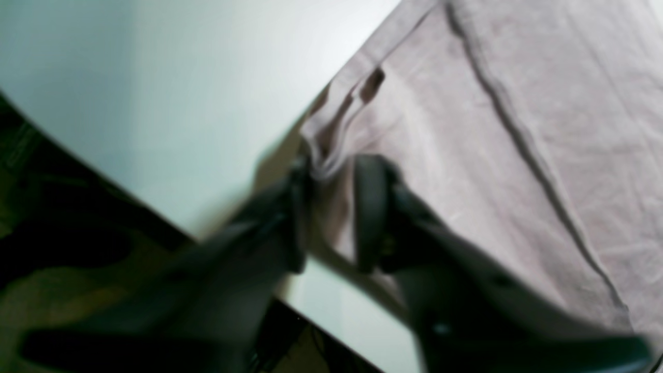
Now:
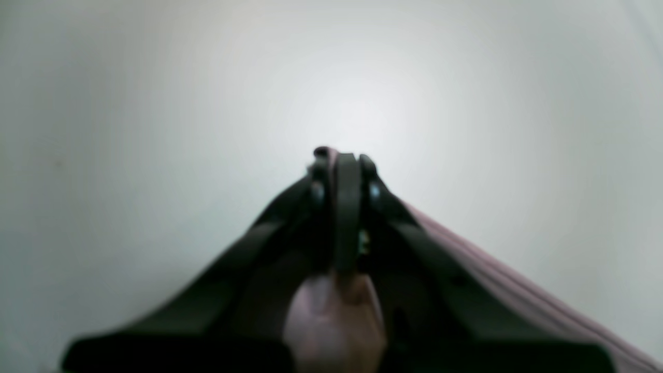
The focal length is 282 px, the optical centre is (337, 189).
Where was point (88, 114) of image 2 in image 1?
out of view
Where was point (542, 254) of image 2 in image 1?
[618, 37]
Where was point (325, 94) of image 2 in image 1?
out of view
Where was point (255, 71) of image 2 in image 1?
out of view
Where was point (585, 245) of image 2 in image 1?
[638, 43]
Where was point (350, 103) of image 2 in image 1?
out of view
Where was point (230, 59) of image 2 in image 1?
out of view
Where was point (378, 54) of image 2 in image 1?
out of view
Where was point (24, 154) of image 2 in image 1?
out of view
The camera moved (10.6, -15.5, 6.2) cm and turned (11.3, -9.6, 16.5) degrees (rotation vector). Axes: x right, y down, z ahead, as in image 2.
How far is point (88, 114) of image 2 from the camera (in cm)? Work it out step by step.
Same point in image 1: out of view, so can't triangulate
Estimated depth ≈ 12.0 cm
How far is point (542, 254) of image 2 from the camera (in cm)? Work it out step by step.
Same point in image 1: (618, 37)
Lens distortion: too large to triangulate
Estimated depth ≈ 12.2 cm
